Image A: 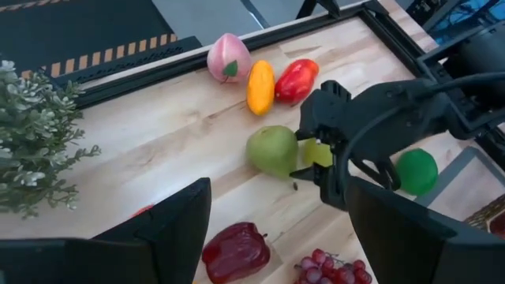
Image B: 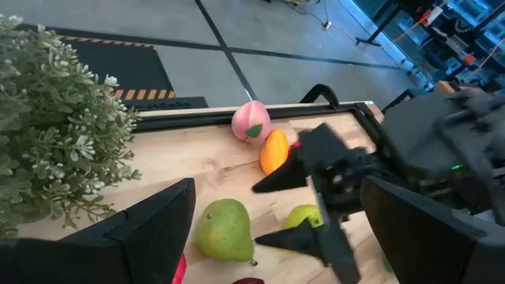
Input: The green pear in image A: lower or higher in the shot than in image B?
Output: higher
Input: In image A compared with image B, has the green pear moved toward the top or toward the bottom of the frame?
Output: toward the top
